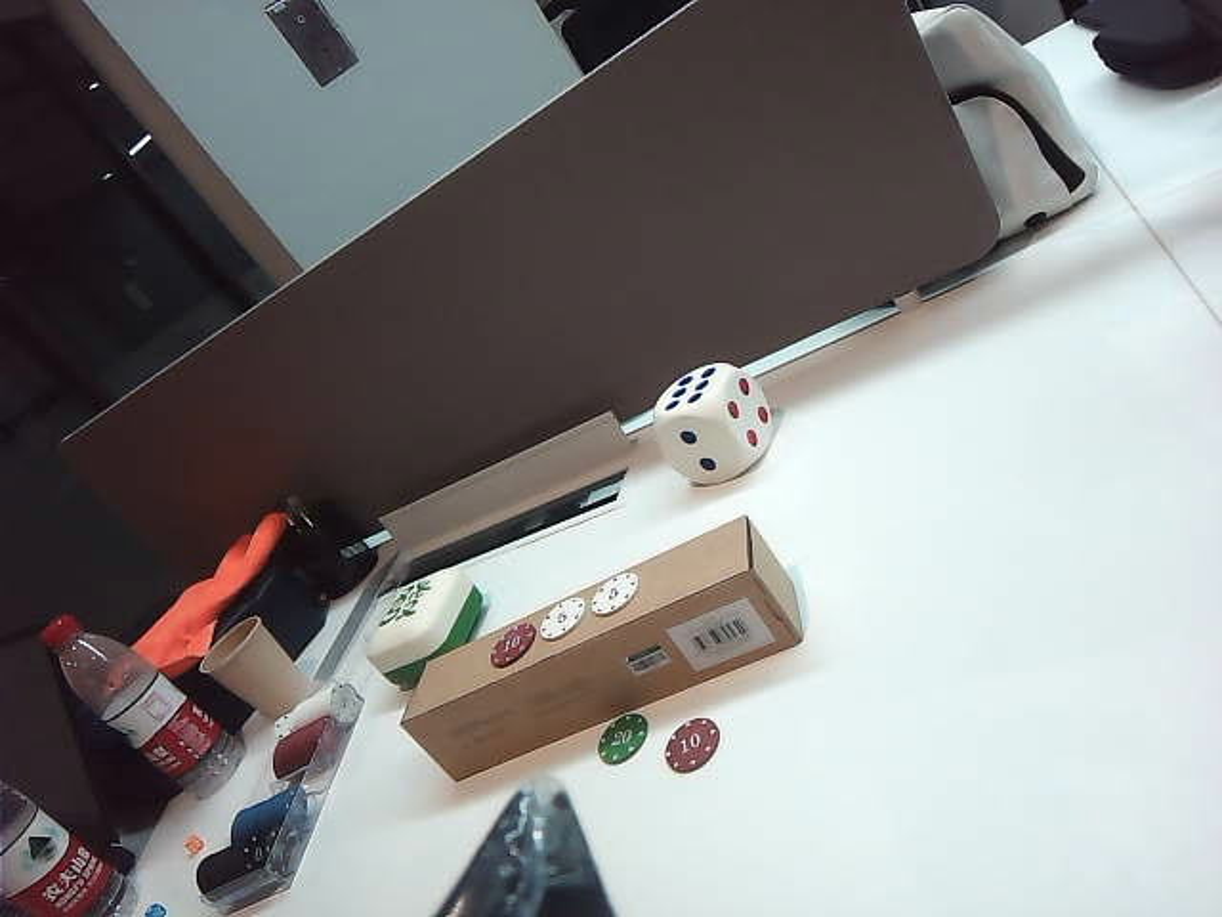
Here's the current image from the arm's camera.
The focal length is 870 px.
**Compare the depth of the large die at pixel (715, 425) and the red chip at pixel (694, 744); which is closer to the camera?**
the red chip

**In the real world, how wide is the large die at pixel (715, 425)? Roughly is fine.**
106 mm

